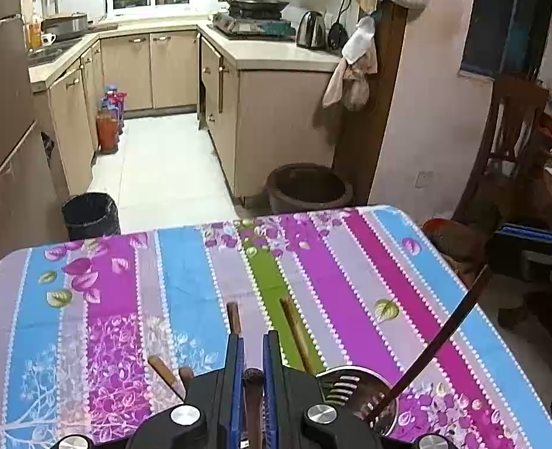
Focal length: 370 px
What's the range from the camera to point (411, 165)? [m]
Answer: Around 1.66 meters.
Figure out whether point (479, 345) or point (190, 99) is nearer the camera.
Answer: That would be point (479, 345).
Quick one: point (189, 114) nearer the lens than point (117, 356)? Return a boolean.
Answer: false
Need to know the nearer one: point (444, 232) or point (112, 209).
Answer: Pretty sure it's point (112, 209).
